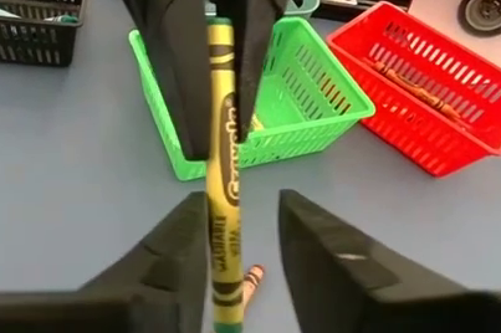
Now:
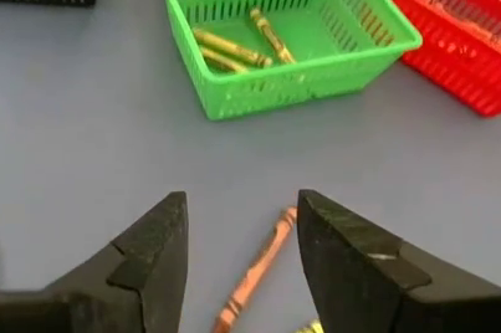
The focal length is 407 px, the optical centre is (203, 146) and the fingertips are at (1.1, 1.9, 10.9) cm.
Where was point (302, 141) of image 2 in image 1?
[268, 200]
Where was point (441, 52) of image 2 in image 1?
[394, 117]
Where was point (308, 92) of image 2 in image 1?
[273, 154]
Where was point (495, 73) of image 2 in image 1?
[440, 138]
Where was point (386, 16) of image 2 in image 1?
[342, 85]
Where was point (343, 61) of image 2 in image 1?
[305, 128]
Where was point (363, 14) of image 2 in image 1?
[323, 81]
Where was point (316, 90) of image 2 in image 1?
[280, 152]
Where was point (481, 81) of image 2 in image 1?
[429, 144]
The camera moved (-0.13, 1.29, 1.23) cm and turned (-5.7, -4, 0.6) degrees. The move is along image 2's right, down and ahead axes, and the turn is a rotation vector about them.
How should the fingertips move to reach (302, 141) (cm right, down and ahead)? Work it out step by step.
Same point in image 1: (268, 200)
Lens distortion: small
Corrected for the turn = (268, 200) rotated by (5.7, 4, -0.6) degrees = (297, 159)
Shift in y = 159 - 141 = 18 px
Pixels from centre = 159 - 146 = 13 px
Depth = (focal length * move down - pixels from centre * move ahead) / shift = (407 * 1.29 - 13 * 1.23) / 18 = (525.03 - 15.99) / 18 = 509.04 / 18 = 28.3 cm
Right of the camera = (x - centre x) * depth / focal length = (302 - 203) * 28.3 / 407 = 6.9 cm
Down from the camera = (y - centre y) * depth / focal length = (141 - 146) * 28.3 / 407 = -0.3 cm
Offset = (right, down, depth) - fingertips = (6.9, -0.3, 28.3) - (1.1, 1.9, 10.9) = (5.8, -2.2, 17.4) cm
If I closed now, would that point be between the fingertips? no
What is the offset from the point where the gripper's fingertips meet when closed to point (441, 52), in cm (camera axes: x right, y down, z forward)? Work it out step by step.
Same point in image 1: (394, 117)
Lens distortion: small
Corrected for the turn = (394, 117) rotated by (5.7, 4, -0.6) degrees = (432, 72)
Shift in y = 72 - 52 = 20 px
Pixels from centre = 72 - 146 = -74 px
Depth = (focal length * move down - pixels from centre * move ahead) / shift = (407 * 1.29 - (-74) * 1.23) / 20 = (525.03 - (-91.02)) / 20 = 616.05 / 20 = 30.8 cm
Right of the camera ≈ 18.2 cm
Down from the camera ≈ -7.2 cm
Offset = (right, down, depth) - fingertips = (18.2, -7.2, 30.8) - (1.1, 1.9, 10.9) = (17.1, -9.1, 19.9) cm
If I closed now, would that point be between the fingertips? no
